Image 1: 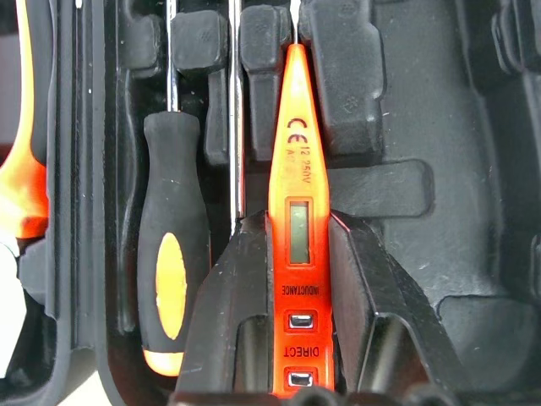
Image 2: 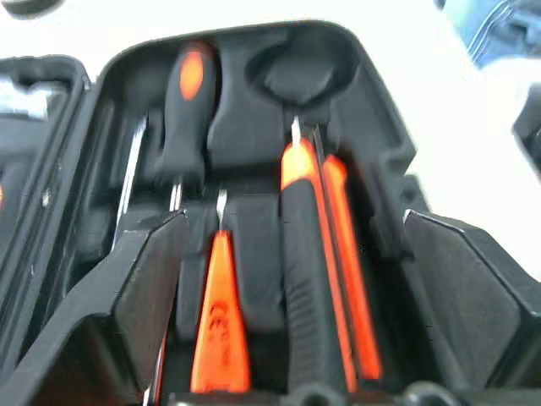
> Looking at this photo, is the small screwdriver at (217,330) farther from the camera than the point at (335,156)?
No.
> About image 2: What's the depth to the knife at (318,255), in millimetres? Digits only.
114
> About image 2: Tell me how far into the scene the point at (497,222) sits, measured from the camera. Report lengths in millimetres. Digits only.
147
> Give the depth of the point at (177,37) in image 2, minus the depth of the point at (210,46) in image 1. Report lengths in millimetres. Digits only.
85
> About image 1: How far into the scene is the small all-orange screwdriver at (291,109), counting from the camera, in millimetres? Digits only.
96
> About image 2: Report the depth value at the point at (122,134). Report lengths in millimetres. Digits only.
174
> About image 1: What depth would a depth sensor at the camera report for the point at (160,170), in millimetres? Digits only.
109
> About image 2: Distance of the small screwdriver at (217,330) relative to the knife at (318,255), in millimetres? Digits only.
42
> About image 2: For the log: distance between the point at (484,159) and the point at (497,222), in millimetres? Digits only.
35
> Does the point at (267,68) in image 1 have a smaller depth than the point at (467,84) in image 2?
Yes.
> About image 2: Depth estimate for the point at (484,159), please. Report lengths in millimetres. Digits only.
165
